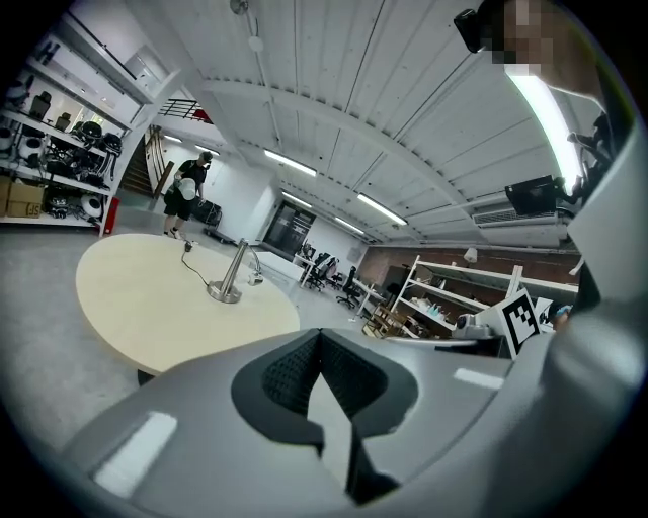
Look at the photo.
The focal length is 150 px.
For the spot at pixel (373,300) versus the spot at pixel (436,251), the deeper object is the spot at pixel (373,300).
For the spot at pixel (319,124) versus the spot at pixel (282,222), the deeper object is the spot at pixel (282,222).
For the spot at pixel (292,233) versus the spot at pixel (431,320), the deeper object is the spot at pixel (292,233).
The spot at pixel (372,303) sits 4.71 m from the camera.
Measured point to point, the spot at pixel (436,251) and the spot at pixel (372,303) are 2.52 m apart.
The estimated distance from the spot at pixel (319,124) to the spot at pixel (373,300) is 4.82 m.
